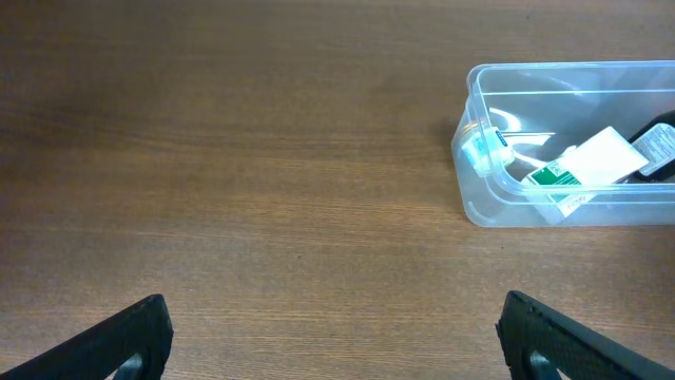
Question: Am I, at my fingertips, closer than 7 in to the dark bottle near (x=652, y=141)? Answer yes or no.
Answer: no

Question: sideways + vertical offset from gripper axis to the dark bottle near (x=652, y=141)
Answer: right 12.3 in, down 1.3 in

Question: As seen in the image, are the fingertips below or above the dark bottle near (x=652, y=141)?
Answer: below

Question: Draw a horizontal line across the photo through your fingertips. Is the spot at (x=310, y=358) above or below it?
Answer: below

